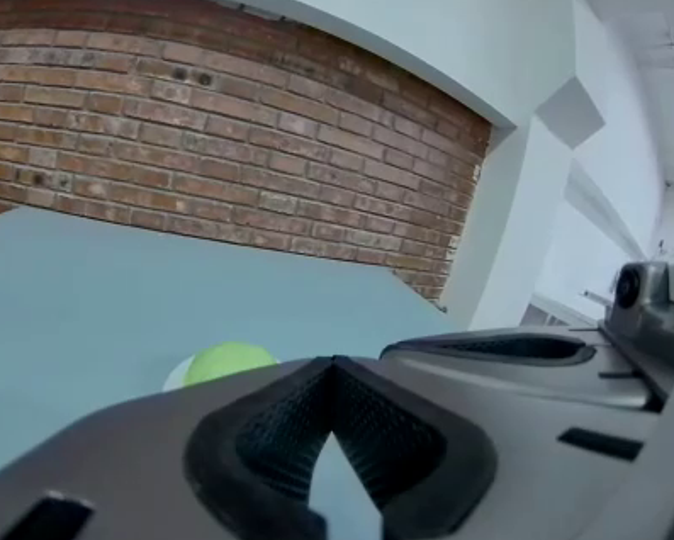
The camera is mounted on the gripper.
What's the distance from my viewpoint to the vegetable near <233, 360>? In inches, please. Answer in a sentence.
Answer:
In this image, the depth of the vegetable near <233, 360> is roughly 8.7 inches.
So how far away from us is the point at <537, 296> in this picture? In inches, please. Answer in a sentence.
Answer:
In this image, the depth of the point at <537, 296> is roughly 47.1 inches.
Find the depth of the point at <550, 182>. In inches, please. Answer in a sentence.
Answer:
The distance between the lens and the point at <550, 182> is 32.3 inches.
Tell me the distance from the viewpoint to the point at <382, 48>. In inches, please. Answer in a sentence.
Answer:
Looking through the camera, the point at <382, 48> is about 21.6 inches away.
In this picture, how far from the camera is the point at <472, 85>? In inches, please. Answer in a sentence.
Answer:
Seen from the camera, the point at <472, 85> lies at a depth of 25.0 inches.
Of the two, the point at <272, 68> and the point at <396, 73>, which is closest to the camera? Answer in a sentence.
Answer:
In the comparison between the point at <272, 68> and the point at <396, 73>, the closer to the camera is the point at <272, 68>.
